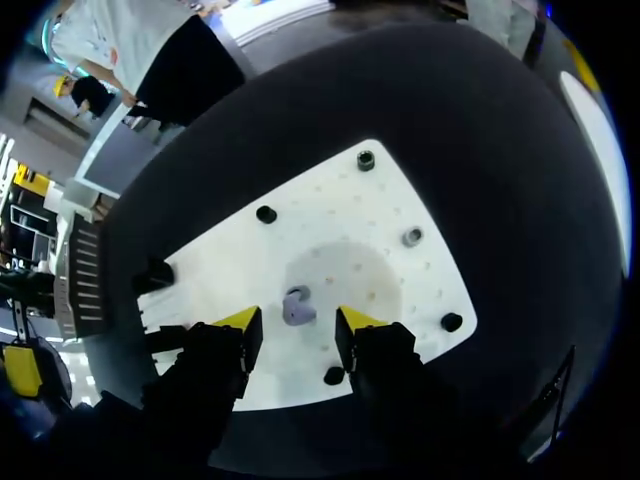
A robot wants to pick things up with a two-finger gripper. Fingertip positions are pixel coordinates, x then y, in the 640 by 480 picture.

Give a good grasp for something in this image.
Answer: [[286, 328], [320, 285]]

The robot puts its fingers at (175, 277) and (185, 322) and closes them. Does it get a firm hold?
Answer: No

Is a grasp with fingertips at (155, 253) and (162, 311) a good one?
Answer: Yes

